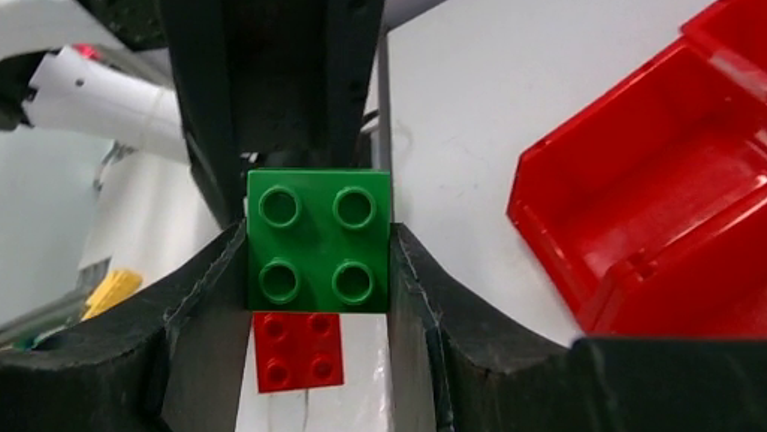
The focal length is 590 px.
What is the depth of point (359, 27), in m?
0.214
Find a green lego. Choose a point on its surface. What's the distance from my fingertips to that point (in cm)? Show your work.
Where the fingertips would meet: pixel (321, 233), depth ≈ 14.9 cm
Green lego: pixel (316, 241), depth ≈ 13.4 cm
Ahead = object depth - fingertip depth = 13.4 - 14.9 = -1.5 cm
Right of the fingertips ≈ -0.1 cm
Down from the fingertips ≈ 0.0 cm
Distance = √(ahead² + right² + down²) = √((-1.5)² + (-0.1)² + 0.0²) = 1.5 cm
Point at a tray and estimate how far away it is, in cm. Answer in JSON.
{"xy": [690, 178], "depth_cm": 42.2}
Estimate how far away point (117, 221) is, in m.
0.961
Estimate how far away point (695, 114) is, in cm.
43.0
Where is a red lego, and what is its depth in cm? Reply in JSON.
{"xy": [298, 350], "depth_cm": 20.9}
